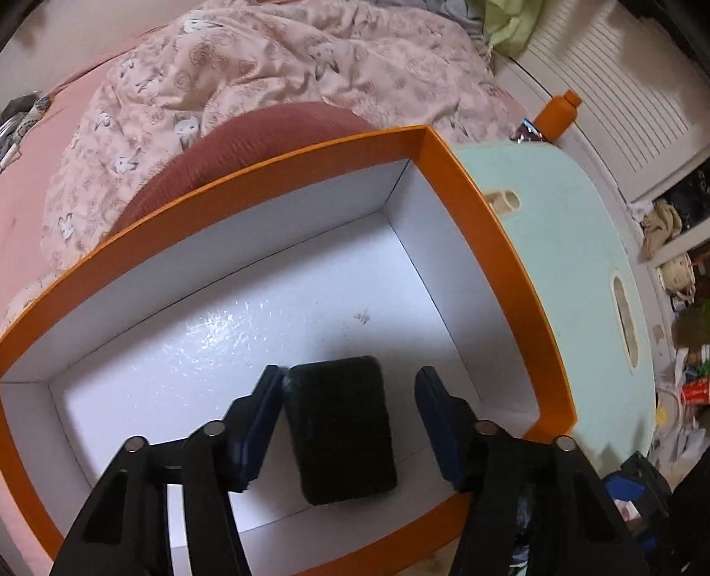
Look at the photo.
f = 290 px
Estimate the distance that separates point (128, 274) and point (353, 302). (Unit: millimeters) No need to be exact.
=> 102
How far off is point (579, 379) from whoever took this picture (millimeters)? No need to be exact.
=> 155
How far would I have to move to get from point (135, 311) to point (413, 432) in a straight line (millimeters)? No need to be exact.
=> 150
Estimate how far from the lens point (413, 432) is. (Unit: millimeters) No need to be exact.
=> 128
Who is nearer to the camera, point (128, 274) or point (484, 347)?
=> point (128, 274)
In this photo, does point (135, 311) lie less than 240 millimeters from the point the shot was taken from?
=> yes
